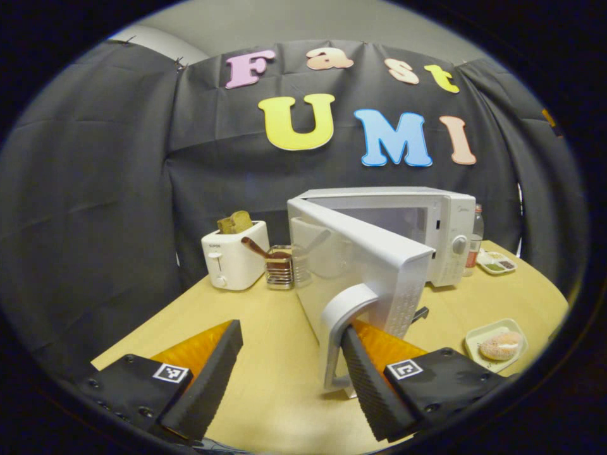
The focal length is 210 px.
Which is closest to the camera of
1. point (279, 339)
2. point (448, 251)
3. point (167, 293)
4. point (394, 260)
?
point (394, 260)

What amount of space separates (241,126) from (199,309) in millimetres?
854

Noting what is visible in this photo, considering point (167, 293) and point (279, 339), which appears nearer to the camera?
point (279, 339)

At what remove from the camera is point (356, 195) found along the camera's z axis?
16.72 inches

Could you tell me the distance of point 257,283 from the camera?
23.13 inches

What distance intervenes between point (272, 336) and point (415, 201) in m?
0.452

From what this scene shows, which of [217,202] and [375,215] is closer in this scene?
[375,215]

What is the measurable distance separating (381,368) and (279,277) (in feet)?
1.600

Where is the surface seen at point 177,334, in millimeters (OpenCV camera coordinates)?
(-271, 271, 321)

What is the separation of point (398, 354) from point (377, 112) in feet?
3.409

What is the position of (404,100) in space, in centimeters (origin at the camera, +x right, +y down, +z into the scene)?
(54.9, -74.4, 74.8)

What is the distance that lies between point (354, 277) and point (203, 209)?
86.7cm

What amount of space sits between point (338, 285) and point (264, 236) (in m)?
0.503

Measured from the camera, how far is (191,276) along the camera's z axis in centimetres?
95.4

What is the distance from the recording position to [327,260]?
22.4 cm

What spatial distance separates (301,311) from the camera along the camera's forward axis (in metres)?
0.439

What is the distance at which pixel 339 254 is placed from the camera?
0.191 m

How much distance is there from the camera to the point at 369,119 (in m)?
0.790

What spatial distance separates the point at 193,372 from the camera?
2.43 inches

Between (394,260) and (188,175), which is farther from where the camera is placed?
(188,175)

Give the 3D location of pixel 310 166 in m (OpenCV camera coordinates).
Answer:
(0.033, -0.299, 0.839)

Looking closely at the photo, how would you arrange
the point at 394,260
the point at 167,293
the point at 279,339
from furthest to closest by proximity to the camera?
1. the point at 167,293
2. the point at 279,339
3. the point at 394,260

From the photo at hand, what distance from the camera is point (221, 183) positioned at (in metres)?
0.830
